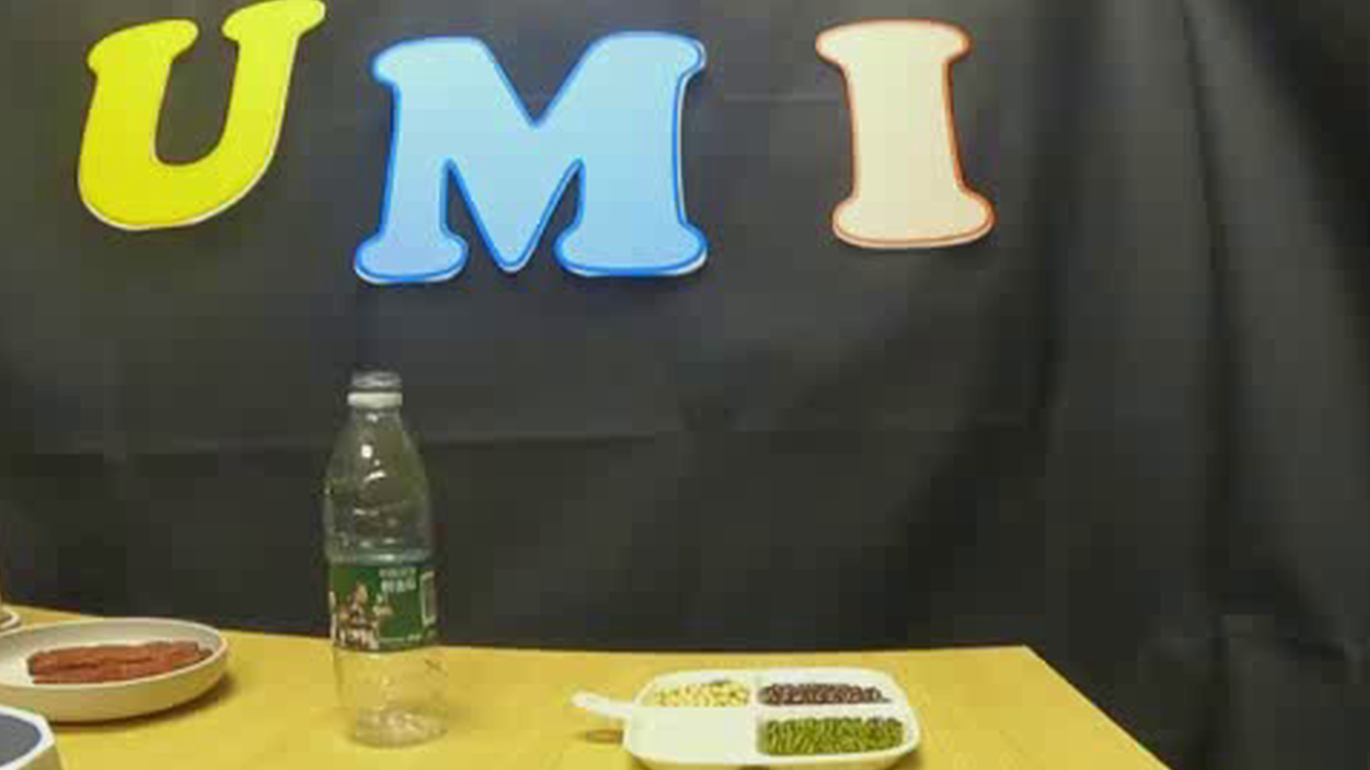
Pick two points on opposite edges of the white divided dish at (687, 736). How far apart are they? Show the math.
Physical size ≈ 16.0 cm
Opposite edges: (618, 724), (917, 724)
Size in pixels = 917 - 618 = 299 px
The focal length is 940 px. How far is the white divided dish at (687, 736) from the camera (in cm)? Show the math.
Depth = focal length * physical size / size in pixels = 940 * 16.0 / 299 = 50.3 cm
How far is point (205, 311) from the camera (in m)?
0.823
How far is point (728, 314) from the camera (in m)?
0.855
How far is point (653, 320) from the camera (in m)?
0.852
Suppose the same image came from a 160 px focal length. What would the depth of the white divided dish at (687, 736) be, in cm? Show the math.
Depth = focal length * physical size / size in pixels = 160 * 16.0 / 299 = 8.6 cm
